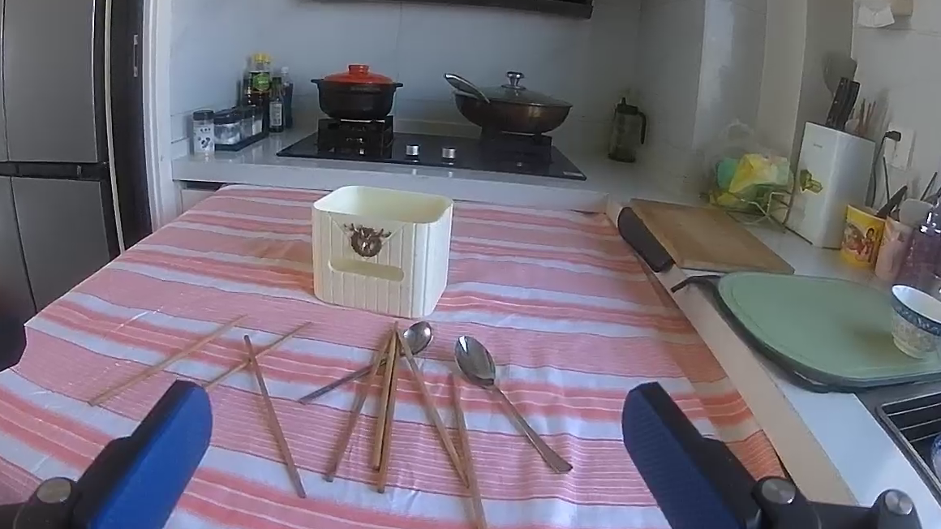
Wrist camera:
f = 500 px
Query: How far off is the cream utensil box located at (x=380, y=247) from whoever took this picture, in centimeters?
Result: about 58.7 centimeters
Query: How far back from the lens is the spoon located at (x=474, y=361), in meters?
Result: about 0.505 meters
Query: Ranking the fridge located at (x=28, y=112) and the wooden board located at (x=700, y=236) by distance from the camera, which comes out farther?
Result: the fridge
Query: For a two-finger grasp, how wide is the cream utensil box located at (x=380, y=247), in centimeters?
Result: about 16.9 centimeters
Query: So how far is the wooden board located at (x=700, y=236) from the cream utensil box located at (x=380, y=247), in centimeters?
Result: about 53.5 centimeters
